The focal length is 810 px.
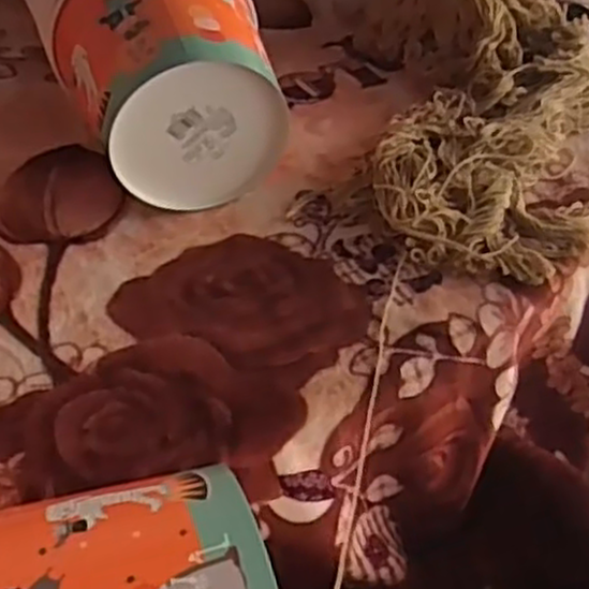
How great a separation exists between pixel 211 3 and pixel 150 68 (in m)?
0.077

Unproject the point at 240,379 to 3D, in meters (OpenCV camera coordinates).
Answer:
(-0.032, 0.052, 0.509)

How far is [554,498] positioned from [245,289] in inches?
10.28

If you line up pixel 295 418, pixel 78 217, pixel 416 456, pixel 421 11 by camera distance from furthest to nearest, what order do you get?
pixel 421 11 > pixel 78 217 > pixel 416 456 > pixel 295 418

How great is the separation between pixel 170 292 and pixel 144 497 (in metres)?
0.183

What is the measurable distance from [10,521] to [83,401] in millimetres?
105

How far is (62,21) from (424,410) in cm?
39.1

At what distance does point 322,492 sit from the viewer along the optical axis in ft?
1.705

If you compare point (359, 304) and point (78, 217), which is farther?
point (78, 217)

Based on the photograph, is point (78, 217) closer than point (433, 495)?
No

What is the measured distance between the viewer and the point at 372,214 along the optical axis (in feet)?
2.040

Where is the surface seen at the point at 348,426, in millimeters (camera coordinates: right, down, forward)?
(34, 82, 508)

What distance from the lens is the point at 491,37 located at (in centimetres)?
72.9

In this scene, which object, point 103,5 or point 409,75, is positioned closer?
point 103,5

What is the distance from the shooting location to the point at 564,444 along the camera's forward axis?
708mm

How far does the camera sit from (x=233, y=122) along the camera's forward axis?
599 mm

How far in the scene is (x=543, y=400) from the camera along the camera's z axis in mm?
689

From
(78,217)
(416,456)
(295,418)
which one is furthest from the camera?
(78,217)

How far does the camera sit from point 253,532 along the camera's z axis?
402mm

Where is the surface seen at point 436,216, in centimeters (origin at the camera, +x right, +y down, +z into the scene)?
(10.5, -5.8, 59.1)

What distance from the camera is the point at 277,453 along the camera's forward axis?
0.491 meters

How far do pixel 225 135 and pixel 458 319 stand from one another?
0.218 meters

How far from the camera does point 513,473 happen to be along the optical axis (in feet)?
1.934
